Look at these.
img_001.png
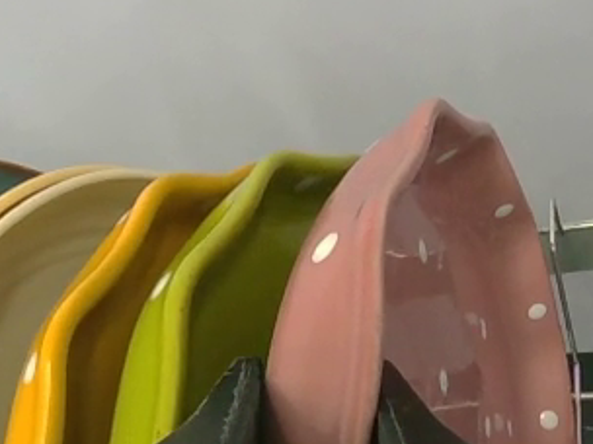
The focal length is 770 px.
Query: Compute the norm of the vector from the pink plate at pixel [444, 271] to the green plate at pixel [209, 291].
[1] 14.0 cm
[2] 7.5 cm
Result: [2] 7.5 cm
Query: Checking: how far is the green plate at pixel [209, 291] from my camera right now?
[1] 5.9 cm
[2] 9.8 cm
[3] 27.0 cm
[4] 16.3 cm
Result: [4] 16.3 cm
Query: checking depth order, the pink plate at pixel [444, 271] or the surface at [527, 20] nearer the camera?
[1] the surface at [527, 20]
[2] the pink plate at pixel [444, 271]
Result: [2] the pink plate at pixel [444, 271]
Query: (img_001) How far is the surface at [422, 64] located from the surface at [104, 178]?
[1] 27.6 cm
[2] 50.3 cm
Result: [1] 27.6 cm
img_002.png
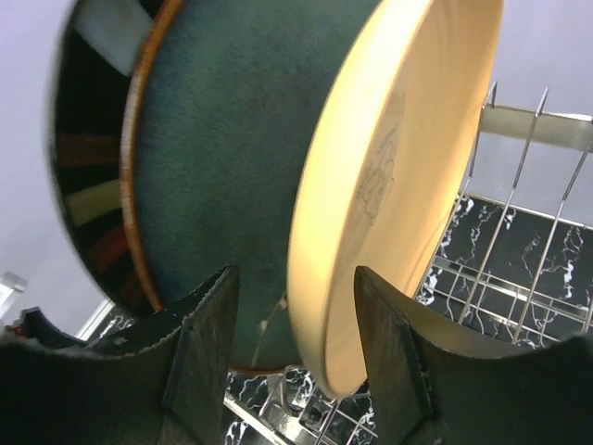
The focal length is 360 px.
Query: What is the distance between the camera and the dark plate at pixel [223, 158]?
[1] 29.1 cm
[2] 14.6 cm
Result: [2] 14.6 cm
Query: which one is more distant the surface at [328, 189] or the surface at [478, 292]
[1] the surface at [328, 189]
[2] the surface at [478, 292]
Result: [2] the surface at [478, 292]
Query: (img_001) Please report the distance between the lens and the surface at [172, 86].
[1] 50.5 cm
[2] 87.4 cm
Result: [1] 50.5 cm
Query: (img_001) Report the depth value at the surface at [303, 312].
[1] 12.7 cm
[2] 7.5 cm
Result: [1] 12.7 cm
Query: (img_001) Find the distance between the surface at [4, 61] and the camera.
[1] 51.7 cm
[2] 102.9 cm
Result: [1] 51.7 cm
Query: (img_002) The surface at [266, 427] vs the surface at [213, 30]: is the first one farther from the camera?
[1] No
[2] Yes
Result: [2] Yes
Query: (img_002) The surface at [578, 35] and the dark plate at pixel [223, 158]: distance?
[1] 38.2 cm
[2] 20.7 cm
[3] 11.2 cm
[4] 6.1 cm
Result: [1] 38.2 cm
